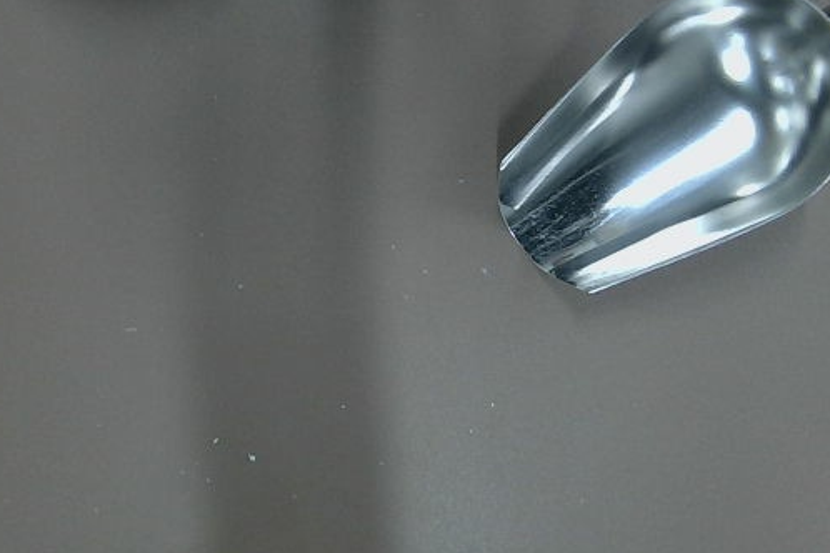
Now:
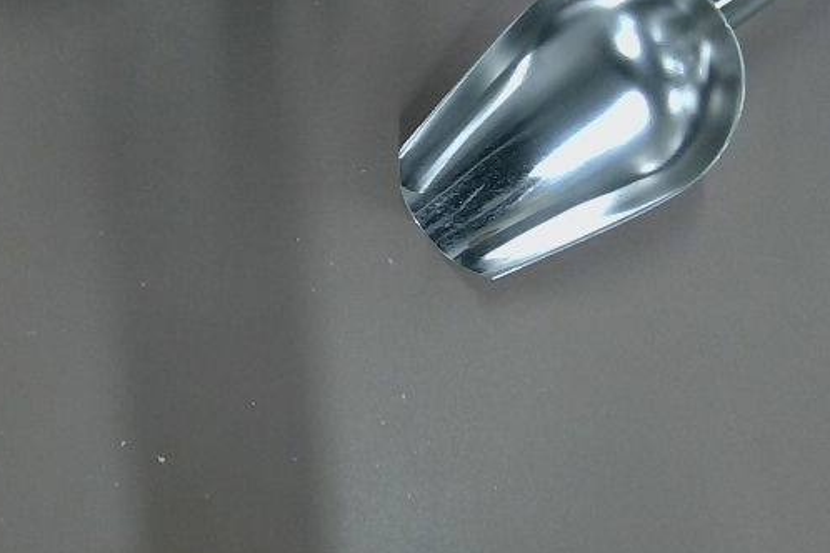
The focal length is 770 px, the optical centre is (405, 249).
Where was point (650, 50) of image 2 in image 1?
[759, 68]
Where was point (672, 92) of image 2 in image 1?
[780, 111]
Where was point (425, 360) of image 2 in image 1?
[515, 371]
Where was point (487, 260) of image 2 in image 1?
[583, 274]
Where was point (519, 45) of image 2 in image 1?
[624, 62]
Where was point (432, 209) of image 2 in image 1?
[528, 221]
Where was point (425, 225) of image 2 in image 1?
[521, 237]
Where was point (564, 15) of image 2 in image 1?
[670, 32]
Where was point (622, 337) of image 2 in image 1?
[716, 356]
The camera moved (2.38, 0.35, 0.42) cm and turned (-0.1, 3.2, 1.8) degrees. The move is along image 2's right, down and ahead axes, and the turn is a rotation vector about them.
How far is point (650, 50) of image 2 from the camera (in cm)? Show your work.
Same point in image 1: (759, 68)
Lens distortion: small
Without the rotation = (759, 68) rotated by (0.1, -3.2, -1.8) degrees = (703, 61)
Parallax in x = 703 − 650 = 53 px
Pixels from centre = 703 − 405 = 298 px
Depth = (focal length × move right − pixels from centre × move ahead) ÷ parallax = (770 × 2.38 − 298 × 0.42) ÷ 53 = (1832.6 − 125.16) ÷ 53 = 1707.44 ÷ 53 = 32.2 cm
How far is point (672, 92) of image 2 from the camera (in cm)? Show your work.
Same point in image 1: (780, 111)
Lens distortion: small
Without the rotation = (780, 111) rotated by (0.1, -3.2, -1.8) degrees = (724, 102)
Parallax in x = 724 − 672 = 52 px
Pixels from centre = 724 − 405 = 319 px
Depth = (focal length × move right − pixels from centre × move ahead) ÷ parallax = (770 × 2.38 − 319 × 0.42) ÷ 52 = (1832.6 − 133.98) ÷ 52 = 1698.62 ÷ 52 = 32.7 cm
